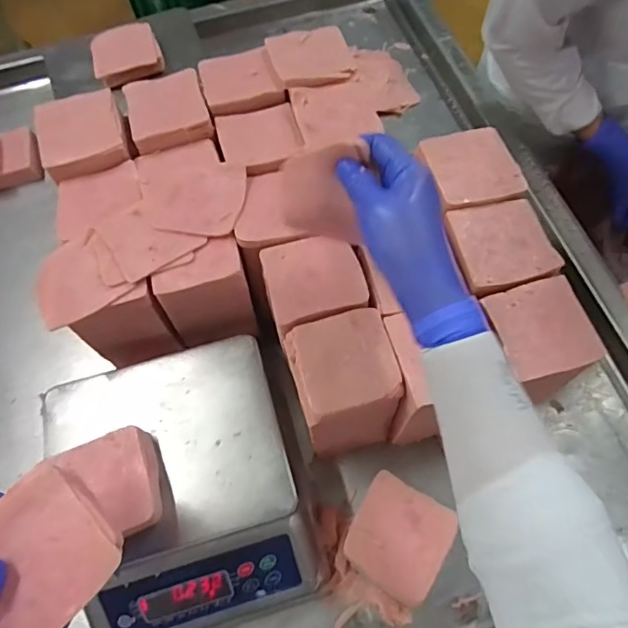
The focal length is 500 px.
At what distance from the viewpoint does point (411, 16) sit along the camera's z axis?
885 millimetres

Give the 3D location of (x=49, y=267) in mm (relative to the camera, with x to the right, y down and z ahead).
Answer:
(-261, -46, 494)

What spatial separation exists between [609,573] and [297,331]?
0.932ft

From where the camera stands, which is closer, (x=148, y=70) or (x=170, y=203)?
(x=170, y=203)

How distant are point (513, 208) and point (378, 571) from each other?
377 millimetres

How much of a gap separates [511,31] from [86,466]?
685mm

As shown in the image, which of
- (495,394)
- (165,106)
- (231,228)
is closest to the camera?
(495,394)

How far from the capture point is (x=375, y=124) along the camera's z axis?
0.56 meters

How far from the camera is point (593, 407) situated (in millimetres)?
603

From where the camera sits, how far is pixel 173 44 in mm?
742

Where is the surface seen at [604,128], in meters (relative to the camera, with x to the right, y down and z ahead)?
(0.397, -0.254, 0.686)

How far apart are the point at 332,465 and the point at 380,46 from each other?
0.74 meters

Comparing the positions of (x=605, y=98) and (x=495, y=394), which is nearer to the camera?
(x=495, y=394)

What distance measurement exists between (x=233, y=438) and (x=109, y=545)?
0.537 ft

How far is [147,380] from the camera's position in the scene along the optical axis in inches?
20.13

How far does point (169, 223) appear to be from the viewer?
1.666 ft

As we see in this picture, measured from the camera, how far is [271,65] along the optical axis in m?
0.58

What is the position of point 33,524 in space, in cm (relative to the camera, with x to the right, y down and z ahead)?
(-18.8, 14.0, 33.4)

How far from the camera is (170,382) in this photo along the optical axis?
509 mm

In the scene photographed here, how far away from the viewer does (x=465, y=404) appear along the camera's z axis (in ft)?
1.03

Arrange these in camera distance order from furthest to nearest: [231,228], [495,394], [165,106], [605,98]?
[605,98]
[165,106]
[231,228]
[495,394]

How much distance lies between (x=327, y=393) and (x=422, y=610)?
0.27 meters

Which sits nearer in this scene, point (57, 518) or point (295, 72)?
point (57, 518)
